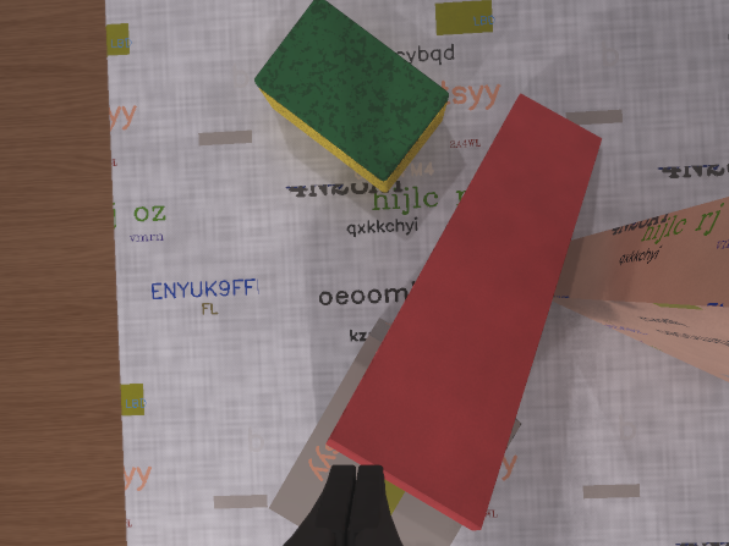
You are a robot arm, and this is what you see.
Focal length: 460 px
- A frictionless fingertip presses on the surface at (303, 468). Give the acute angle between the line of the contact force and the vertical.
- about 0°
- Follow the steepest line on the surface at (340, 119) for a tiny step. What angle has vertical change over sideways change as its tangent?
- about 0°
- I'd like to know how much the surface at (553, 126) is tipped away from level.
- about 34°
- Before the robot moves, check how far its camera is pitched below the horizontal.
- about 85°
